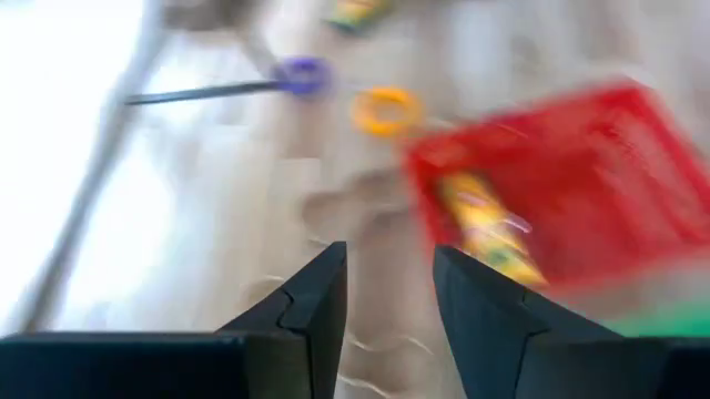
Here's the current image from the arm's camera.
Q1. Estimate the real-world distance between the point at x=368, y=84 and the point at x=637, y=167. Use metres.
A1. 0.224 metres

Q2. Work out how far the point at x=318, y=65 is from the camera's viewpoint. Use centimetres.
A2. 36.3 centimetres

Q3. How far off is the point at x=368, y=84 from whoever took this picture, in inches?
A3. 13.5 inches

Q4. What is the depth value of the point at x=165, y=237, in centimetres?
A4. 33.0 centimetres

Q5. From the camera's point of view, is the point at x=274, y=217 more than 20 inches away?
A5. no

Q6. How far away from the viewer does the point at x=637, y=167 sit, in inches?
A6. 9.0 inches

